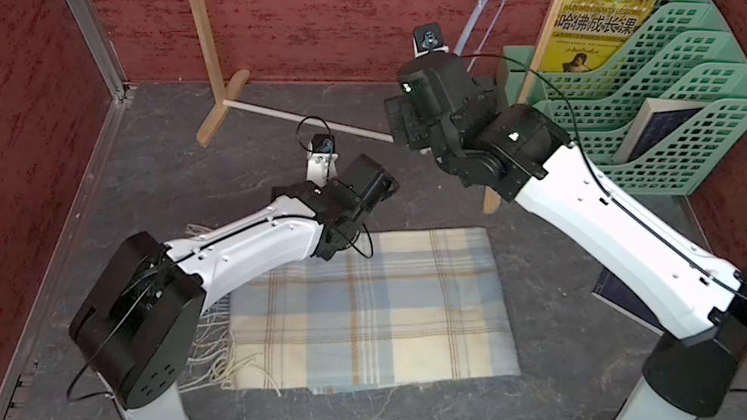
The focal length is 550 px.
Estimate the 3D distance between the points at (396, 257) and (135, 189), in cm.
51.9
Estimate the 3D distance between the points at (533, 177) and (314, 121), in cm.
70.9
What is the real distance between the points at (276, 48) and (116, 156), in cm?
39.9
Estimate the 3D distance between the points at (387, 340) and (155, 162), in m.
0.577
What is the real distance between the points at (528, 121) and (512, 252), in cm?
52.8
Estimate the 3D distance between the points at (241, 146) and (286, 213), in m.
0.554
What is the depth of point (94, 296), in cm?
48.6
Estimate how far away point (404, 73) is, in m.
0.550
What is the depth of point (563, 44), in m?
1.113
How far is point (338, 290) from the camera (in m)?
0.906
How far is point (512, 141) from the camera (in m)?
0.499
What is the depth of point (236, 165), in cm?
109.6
